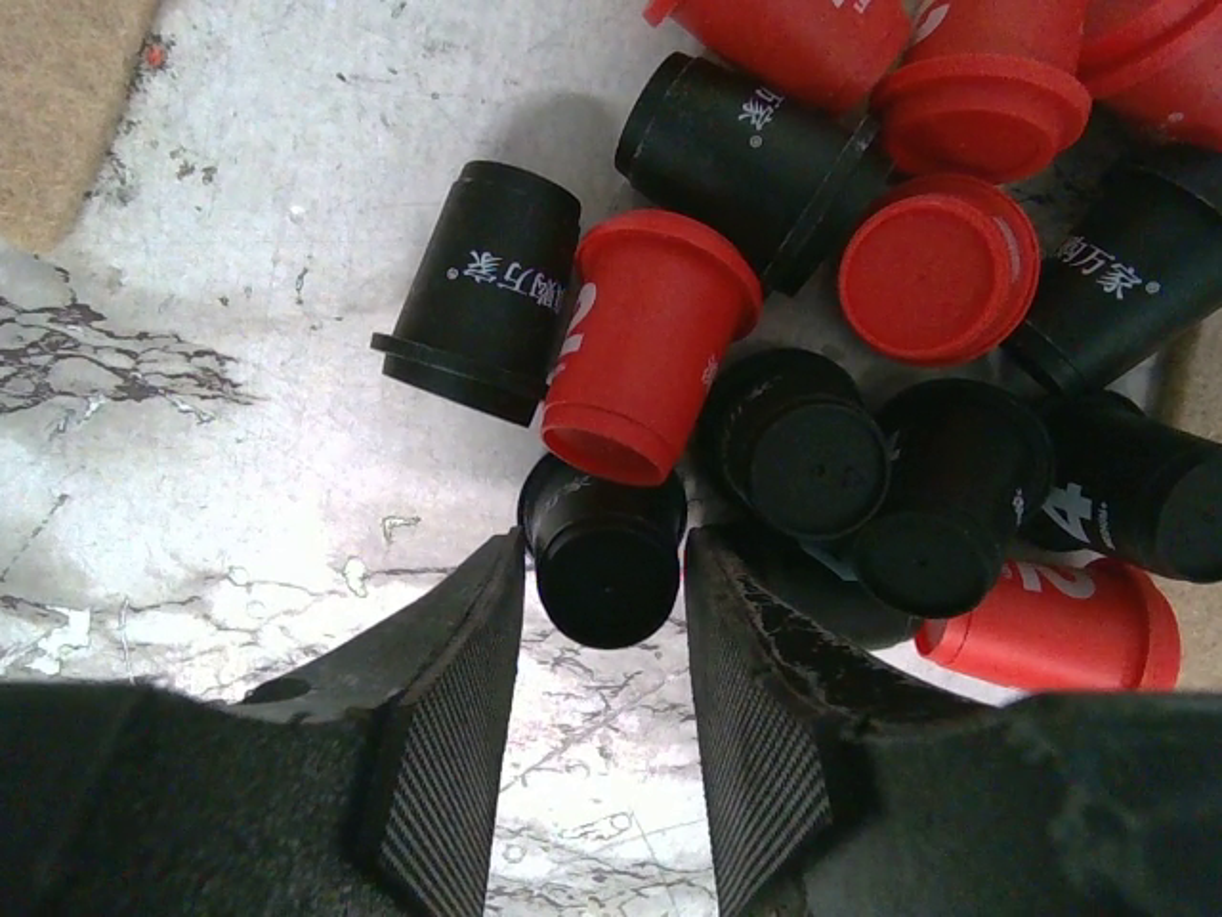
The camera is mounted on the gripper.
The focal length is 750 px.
Q1. Longest side of the black pod at 472,339 — how long?
(A) 2.2 centimeters
(B) 8.2 centimeters
(C) 4.2 centimeters
(D) 1.1 centimeters
A1. C

Q2. Tell me the width of the black pod at 472,339 in the real world.
(A) 4.8 centimeters
(B) 2.6 centimeters
A2. B

